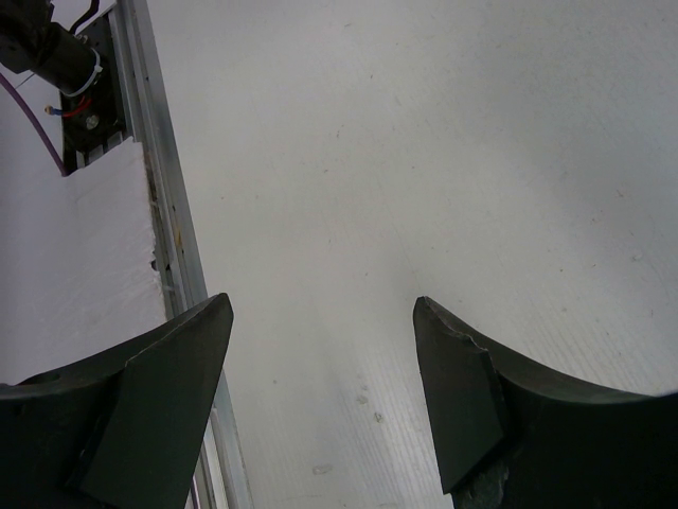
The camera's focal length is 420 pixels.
**Measure the straight-line distance from the surface at 162,152 to the surface at 380,100.**
about 24.1 cm

**Please give distance of the surface at 331,463 from the surface at 141,384.**
about 21.7 cm

**what depth is the surface at 162,152 at**
about 43.3 cm

